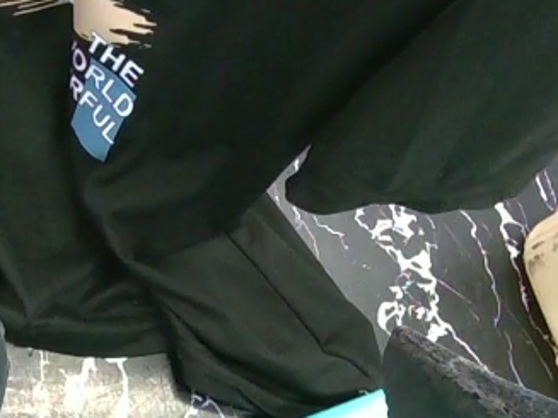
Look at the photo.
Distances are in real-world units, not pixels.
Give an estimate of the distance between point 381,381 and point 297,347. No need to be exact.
About 6 cm.
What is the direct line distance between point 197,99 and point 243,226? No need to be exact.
About 13 cm.
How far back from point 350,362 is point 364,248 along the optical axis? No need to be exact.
About 6 cm.
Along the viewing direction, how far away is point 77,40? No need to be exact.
About 33 cm.
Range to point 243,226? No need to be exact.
About 44 cm.
